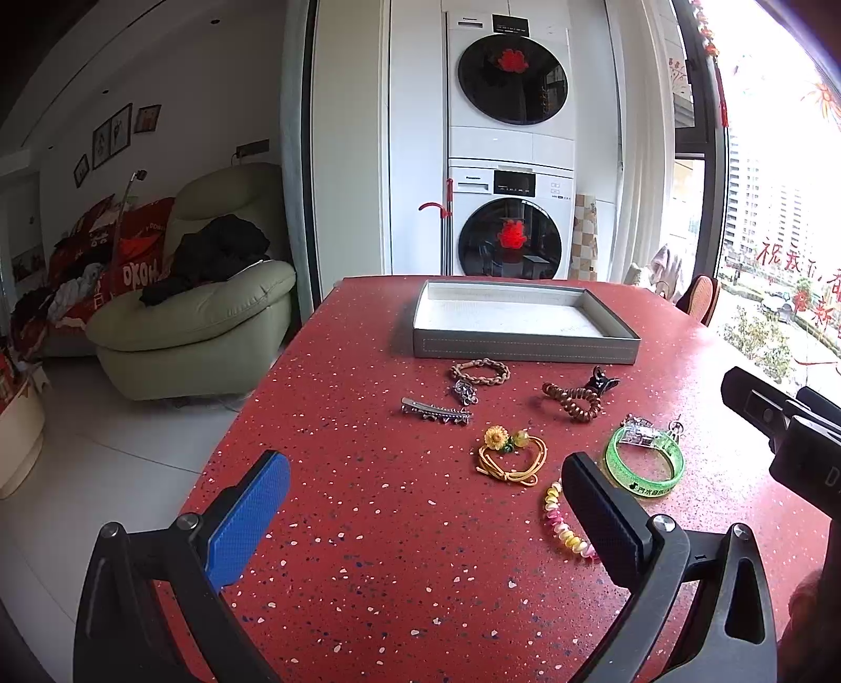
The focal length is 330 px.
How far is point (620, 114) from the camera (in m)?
1.117
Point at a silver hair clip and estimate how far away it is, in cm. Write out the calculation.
Pixel: (460, 416)
Endpoints: (401, 405), (469, 419)
Size in pixels = √((469 − 401)² + (419 − 405)²) = 69 px
Actual size ≈ 6.2 cm
Depth = focal length × actual size ÷ size in pixels = 330 × 6.2 ÷ 69 = 29.7 cm
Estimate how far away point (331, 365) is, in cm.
37.6
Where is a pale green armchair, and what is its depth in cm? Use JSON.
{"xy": [214, 338], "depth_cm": 93.7}
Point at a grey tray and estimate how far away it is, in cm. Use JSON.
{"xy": [503, 321], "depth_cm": 46.9}
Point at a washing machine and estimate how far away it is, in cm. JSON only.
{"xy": [509, 89], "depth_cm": 101.3}
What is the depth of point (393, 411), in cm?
29.6
